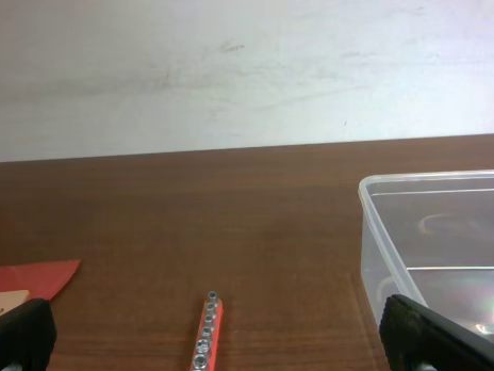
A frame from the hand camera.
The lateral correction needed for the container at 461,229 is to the right.
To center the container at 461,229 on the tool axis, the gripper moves 21.9 centimetres to the right and 9.5 centimetres down.
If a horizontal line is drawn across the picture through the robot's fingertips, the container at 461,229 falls above it.
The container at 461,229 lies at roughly 31.1 centimetres from the camera.
